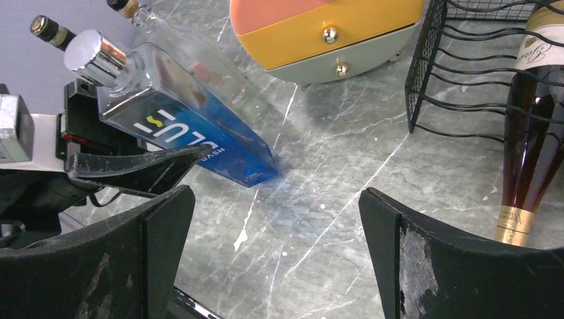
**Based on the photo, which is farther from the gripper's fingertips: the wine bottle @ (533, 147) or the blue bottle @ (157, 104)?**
the wine bottle

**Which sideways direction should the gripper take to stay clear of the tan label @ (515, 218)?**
left

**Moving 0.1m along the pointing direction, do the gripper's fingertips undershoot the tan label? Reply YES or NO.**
NO

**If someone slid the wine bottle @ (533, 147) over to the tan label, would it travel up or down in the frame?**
down

